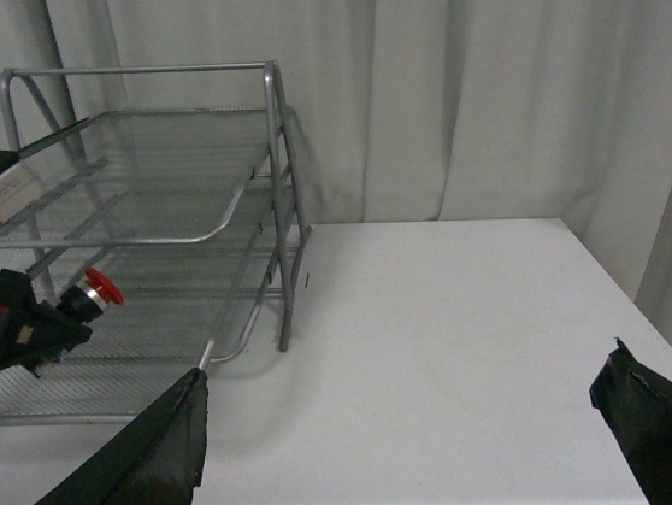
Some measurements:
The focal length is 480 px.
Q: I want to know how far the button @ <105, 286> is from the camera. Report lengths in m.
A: 0.368 m
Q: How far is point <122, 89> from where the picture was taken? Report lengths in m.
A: 0.642 m
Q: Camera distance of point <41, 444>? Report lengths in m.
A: 0.411 m
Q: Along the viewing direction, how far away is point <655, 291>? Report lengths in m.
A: 0.727 m
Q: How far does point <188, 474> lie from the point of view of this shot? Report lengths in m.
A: 0.088 m
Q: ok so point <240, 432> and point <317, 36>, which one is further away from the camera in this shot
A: point <317, 36>
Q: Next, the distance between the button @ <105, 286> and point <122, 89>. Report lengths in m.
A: 0.381 m
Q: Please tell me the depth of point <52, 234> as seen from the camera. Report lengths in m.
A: 0.494 m
